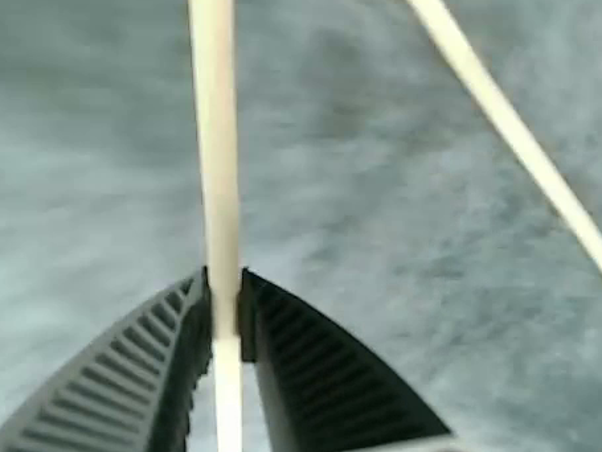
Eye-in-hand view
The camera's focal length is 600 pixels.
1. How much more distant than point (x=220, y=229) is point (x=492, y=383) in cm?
8.8 cm
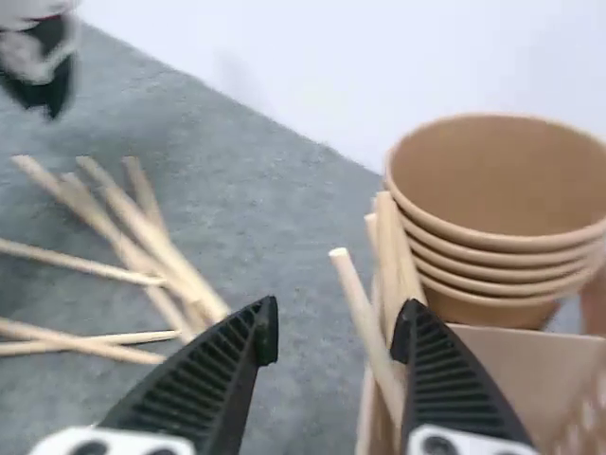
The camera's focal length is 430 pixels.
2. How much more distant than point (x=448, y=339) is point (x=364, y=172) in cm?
33.9 cm
